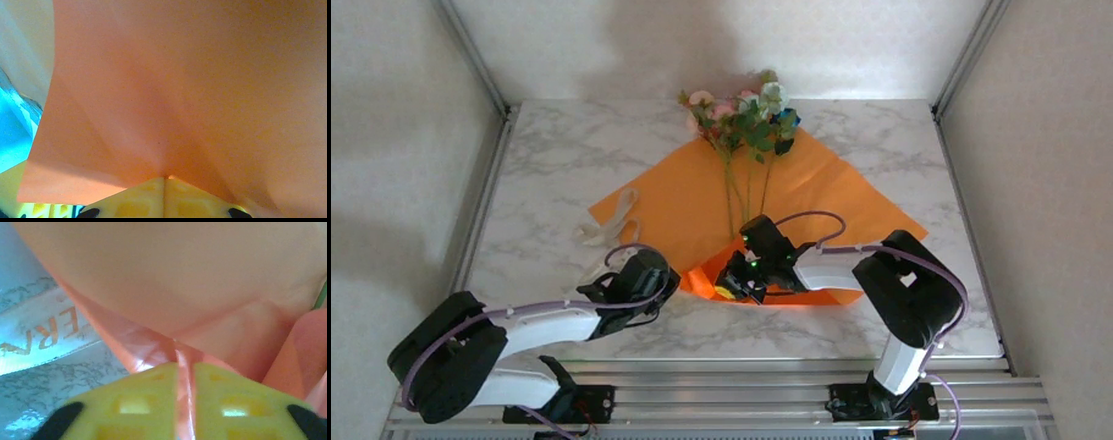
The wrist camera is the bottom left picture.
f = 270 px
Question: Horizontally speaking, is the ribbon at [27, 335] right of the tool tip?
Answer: No.

